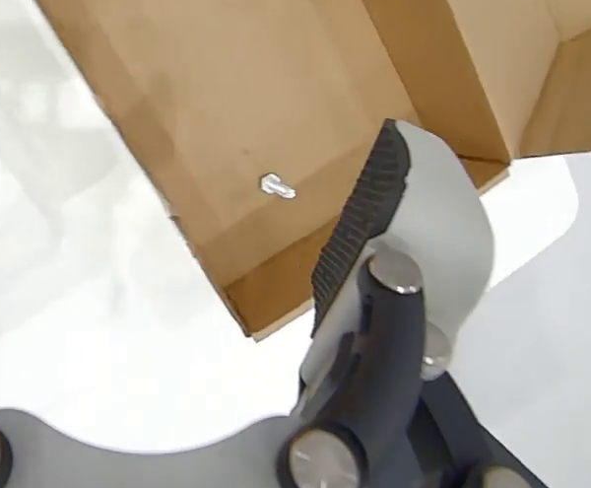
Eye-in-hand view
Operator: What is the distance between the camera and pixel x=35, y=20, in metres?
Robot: 0.262
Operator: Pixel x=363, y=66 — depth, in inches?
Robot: 14.5
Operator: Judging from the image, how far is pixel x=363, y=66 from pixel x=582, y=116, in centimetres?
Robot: 15.6
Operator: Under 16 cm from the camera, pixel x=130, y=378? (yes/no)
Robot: No.
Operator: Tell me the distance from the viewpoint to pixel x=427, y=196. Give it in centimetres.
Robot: 10.5
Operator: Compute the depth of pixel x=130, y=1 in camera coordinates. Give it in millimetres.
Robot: 283
